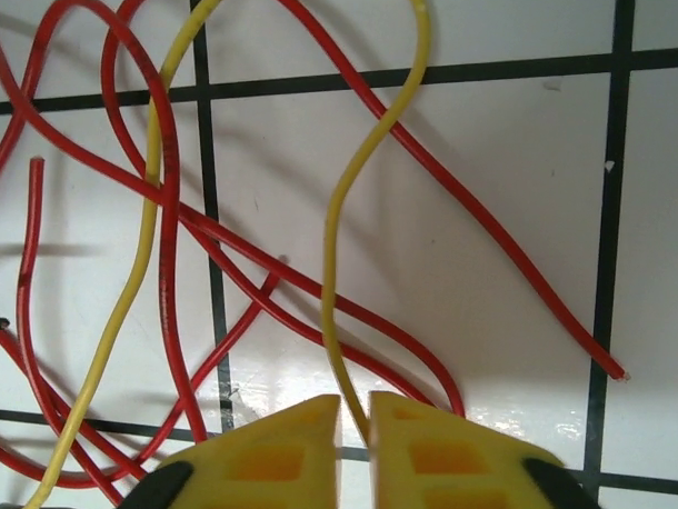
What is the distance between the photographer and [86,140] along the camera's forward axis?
0.126 metres

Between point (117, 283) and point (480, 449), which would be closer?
point (480, 449)

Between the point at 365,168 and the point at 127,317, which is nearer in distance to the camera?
the point at 365,168

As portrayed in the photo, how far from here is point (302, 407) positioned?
0.083 metres

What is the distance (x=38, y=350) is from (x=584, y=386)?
163mm

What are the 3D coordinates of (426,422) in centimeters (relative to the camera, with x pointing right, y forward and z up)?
(1.5, 7.5, -2.9)

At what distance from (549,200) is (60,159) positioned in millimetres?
135

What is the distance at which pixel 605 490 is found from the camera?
0.361ft

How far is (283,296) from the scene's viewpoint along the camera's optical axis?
4.74 inches

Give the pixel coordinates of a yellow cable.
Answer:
(325, 285)

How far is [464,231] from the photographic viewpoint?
0.107 m

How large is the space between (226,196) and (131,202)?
3.0 centimetres

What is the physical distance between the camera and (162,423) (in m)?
0.137

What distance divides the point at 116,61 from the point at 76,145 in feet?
0.086

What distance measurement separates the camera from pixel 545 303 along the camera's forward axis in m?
0.106

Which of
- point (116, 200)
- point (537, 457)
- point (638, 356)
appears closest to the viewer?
point (537, 457)

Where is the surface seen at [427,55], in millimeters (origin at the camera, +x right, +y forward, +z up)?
(21, 102, 47)

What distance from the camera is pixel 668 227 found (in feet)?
0.318
